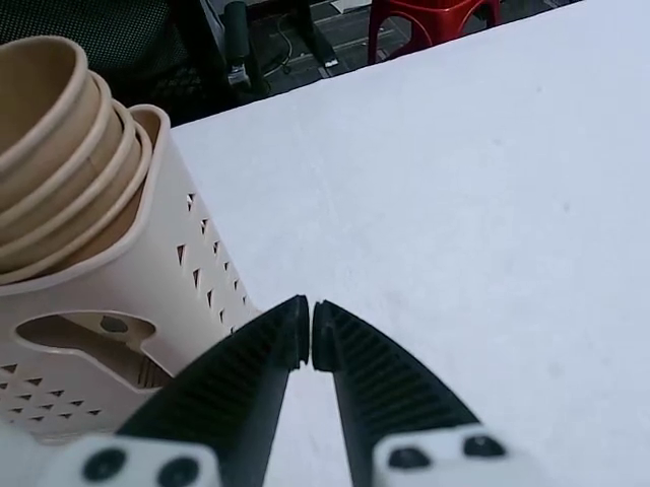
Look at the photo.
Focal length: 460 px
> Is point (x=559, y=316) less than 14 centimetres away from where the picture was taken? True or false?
False.
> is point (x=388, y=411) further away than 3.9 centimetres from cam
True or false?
True.
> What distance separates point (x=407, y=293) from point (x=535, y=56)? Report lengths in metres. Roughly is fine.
About 0.26 metres.
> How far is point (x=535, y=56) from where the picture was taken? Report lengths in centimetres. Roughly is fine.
About 41 centimetres.
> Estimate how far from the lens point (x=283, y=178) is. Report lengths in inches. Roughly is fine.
About 15 inches.
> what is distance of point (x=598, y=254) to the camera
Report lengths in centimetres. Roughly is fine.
About 28 centimetres.
